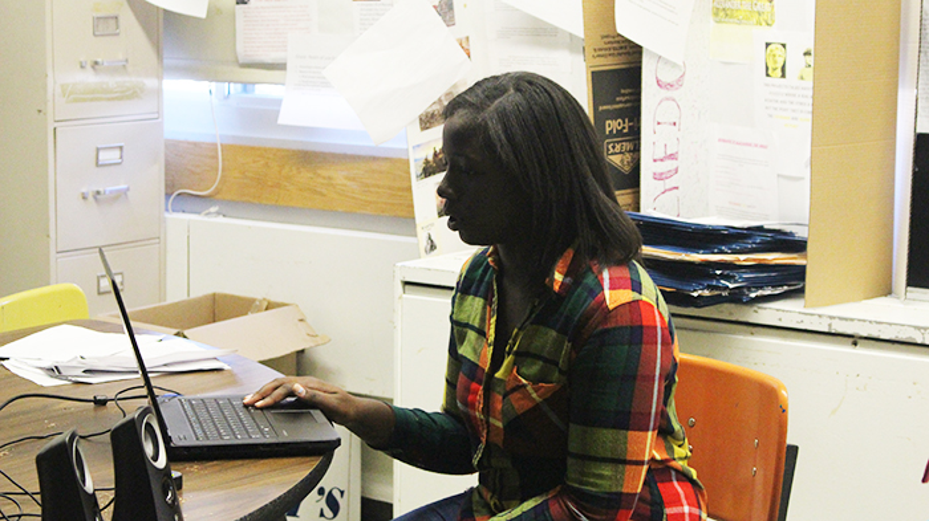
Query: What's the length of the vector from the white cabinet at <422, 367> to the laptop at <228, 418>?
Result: 0.82 meters
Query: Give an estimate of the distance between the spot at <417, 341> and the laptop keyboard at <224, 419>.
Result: 0.82 meters
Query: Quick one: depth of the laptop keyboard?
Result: 2.48 meters
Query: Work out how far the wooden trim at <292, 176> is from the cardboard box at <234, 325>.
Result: 0.55 meters
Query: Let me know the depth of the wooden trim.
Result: 3.94 meters
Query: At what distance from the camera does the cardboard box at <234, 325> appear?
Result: 3.56 meters
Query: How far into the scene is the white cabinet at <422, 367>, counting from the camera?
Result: 3.25 meters
